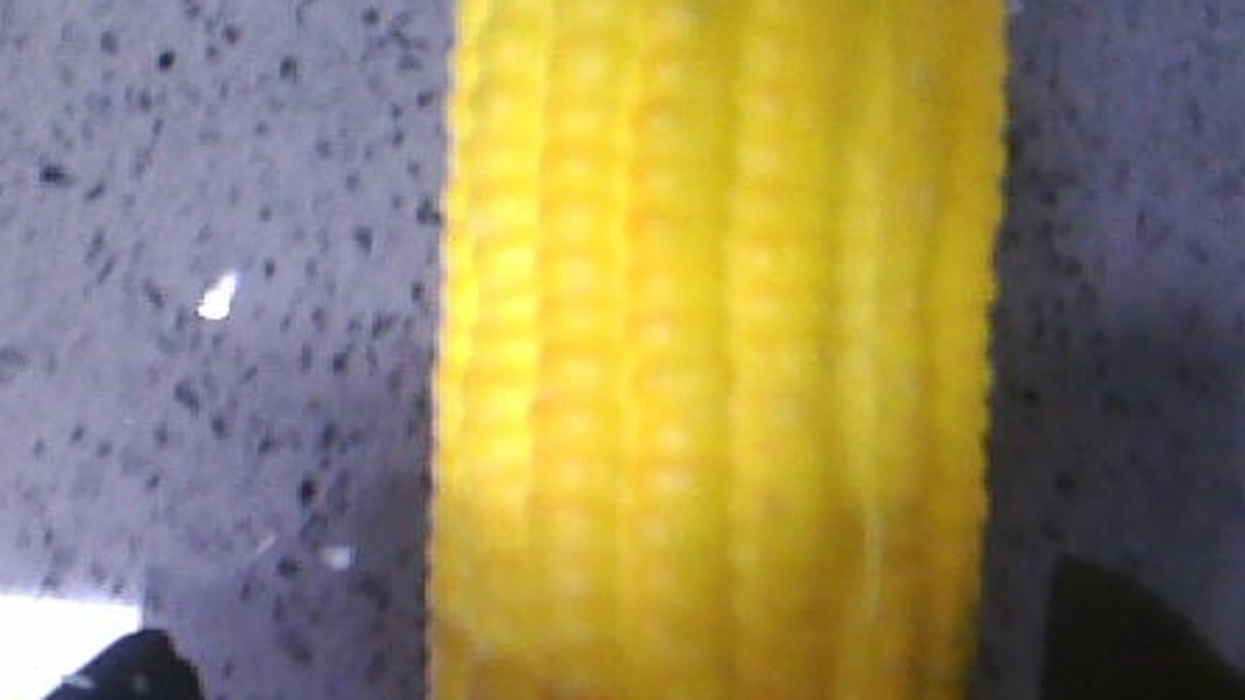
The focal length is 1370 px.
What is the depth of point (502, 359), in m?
0.113
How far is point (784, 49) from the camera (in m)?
0.109
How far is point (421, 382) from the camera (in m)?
0.153
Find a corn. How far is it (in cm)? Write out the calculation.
Position in the image: (723, 110)
Edge pixels: (438, 409), (983, 435)
Span in the image = sqrt((983 - 438)^2 + (435 - 409)^2) = 546 px
Real span ≈ 4.7 cm
Distance = focal length * real span / span in the image = 1370 * 4.7 / 546 = 11.8 cm
